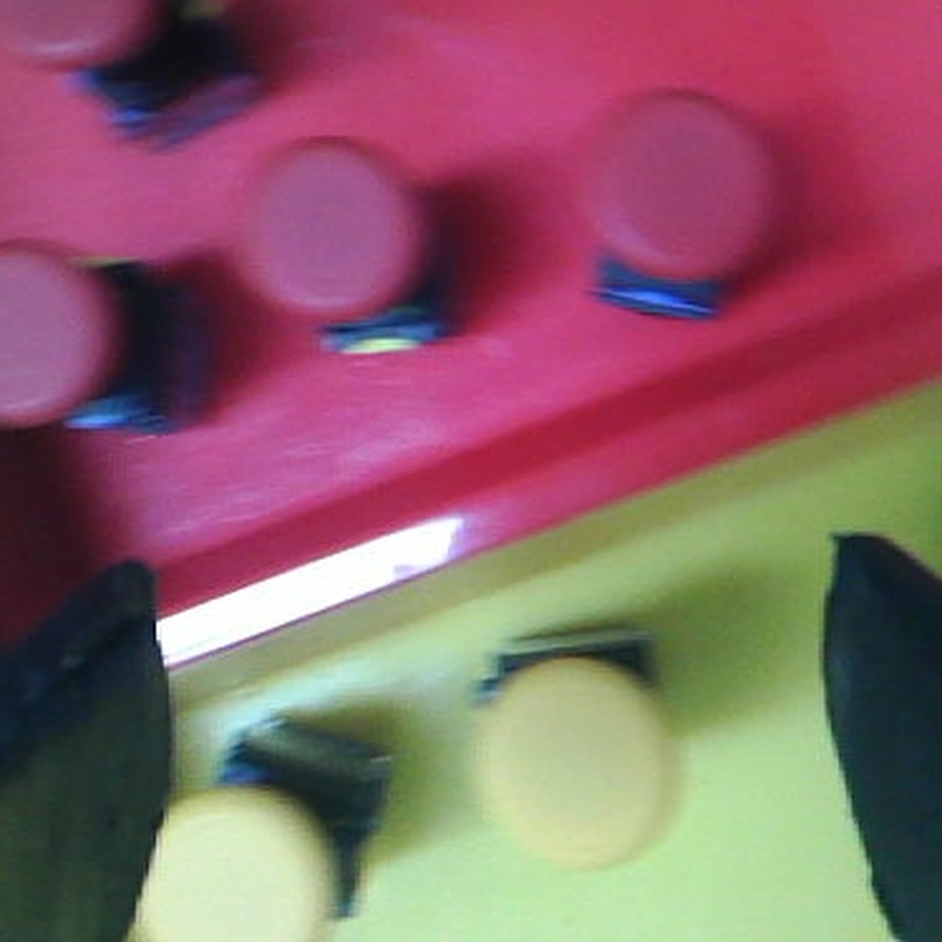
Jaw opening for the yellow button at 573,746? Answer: Just about 37 millimetres.
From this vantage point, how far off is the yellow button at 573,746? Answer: 232 millimetres, roughly.
